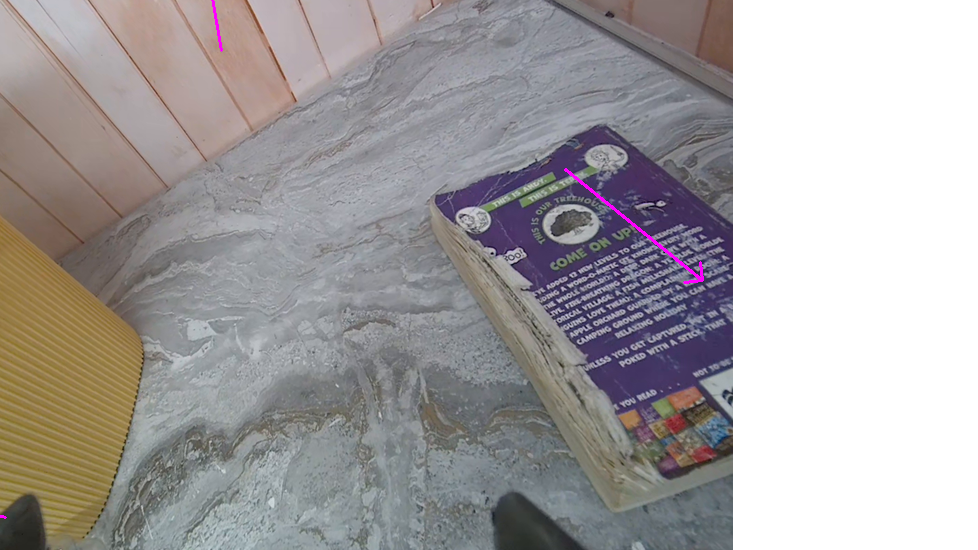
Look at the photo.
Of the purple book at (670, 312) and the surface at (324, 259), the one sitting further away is the surface at (324, 259).
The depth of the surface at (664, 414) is 25 centimetres.
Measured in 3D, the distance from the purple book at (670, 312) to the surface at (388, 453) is 17 centimetres.
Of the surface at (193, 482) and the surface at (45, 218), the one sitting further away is the surface at (45, 218).
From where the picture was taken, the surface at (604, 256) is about 30 centimetres away.
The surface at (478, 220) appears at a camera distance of 33 centimetres.
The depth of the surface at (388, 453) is 30 centimetres.
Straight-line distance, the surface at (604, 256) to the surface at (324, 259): 20 centimetres.
